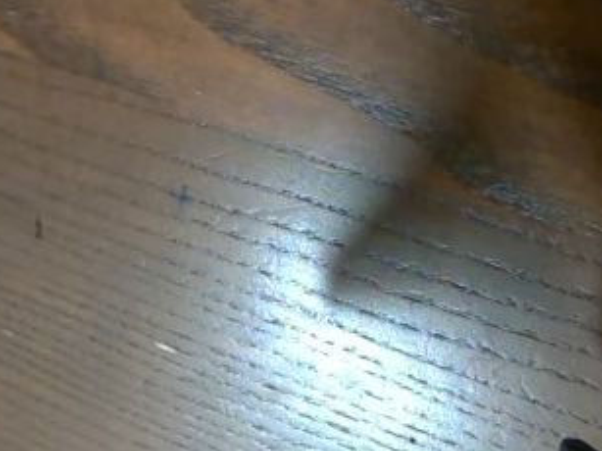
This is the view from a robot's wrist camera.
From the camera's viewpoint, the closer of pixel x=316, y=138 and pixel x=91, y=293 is pixel x=316, y=138.
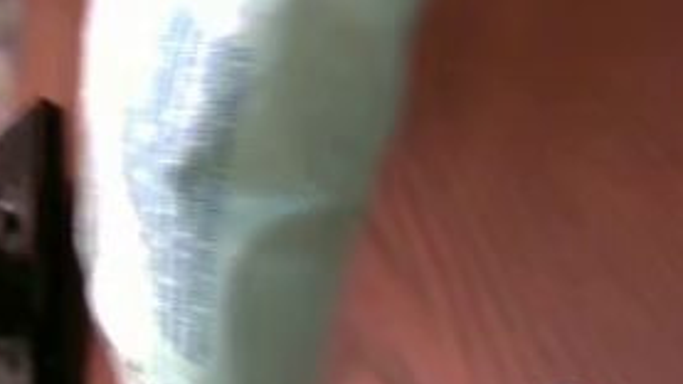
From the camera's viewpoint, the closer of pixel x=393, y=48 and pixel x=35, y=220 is pixel x=393, y=48.
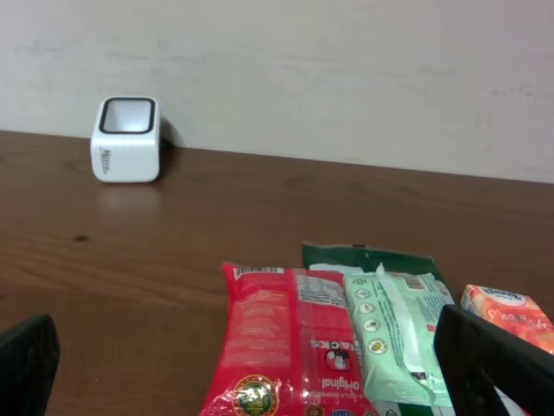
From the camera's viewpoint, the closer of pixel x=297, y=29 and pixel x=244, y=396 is pixel x=244, y=396.
